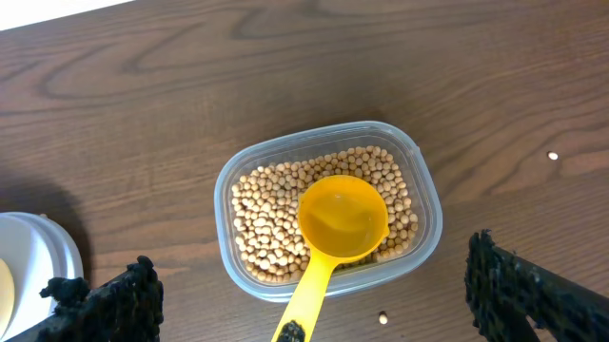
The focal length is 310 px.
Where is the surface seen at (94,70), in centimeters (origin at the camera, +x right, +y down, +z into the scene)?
(-24.8, -11.8, 36.7)

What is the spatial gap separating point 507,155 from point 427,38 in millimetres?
160

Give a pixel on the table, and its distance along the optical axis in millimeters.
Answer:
[144,114], 343 millimeters

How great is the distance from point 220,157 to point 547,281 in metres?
0.293

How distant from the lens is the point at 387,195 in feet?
0.813

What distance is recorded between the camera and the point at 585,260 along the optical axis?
27.1 centimetres

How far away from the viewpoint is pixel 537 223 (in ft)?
0.930

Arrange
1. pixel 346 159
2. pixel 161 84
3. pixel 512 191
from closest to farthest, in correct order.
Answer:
pixel 346 159
pixel 512 191
pixel 161 84

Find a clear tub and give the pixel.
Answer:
(425, 203)

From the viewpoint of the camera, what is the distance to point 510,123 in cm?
31.8

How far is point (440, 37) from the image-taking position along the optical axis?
35.9 cm

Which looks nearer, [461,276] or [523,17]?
[461,276]

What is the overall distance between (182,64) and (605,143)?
18.07 inches

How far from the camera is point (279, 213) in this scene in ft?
0.802

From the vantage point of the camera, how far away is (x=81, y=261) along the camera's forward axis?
0.286 m

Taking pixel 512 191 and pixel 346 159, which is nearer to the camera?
pixel 346 159

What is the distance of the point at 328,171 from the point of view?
0.262m

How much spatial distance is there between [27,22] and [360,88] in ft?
1.415

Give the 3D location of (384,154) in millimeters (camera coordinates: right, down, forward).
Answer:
(69, -12, 256)

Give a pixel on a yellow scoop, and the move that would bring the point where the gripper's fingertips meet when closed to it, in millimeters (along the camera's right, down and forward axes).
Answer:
(343, 218), offset (31, 2, 138)
